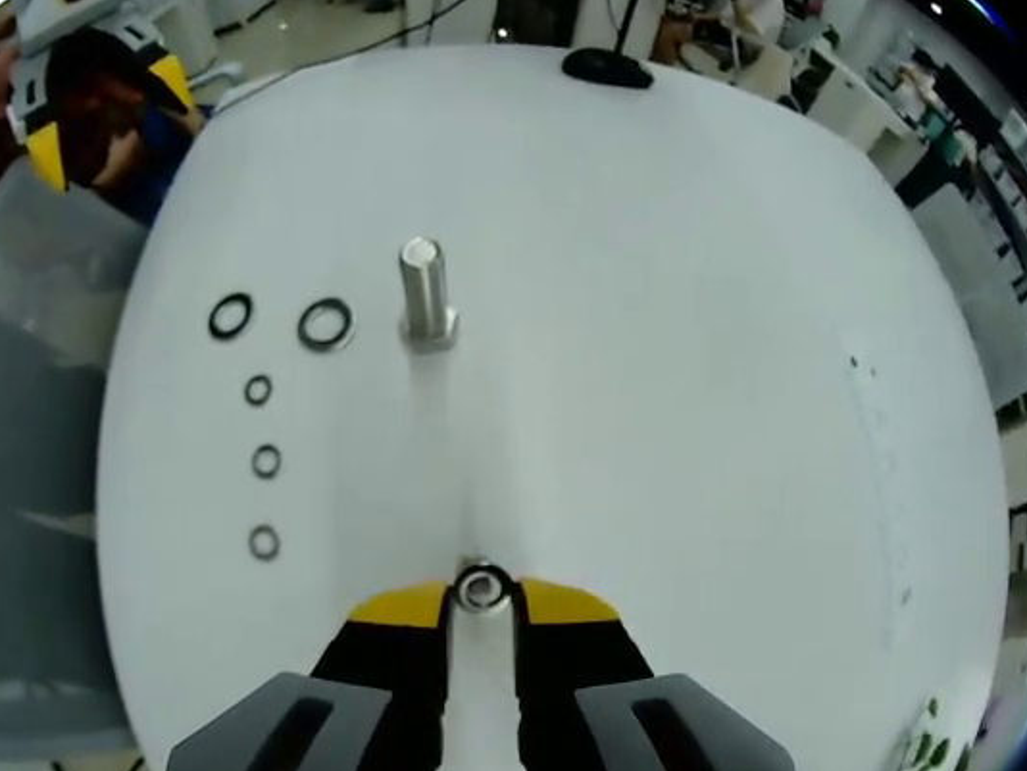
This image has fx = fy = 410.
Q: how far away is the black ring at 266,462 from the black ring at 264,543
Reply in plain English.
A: 4.3 centimeters or so.
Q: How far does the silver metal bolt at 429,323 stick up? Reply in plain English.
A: Its top is 6.6 centimeters up.
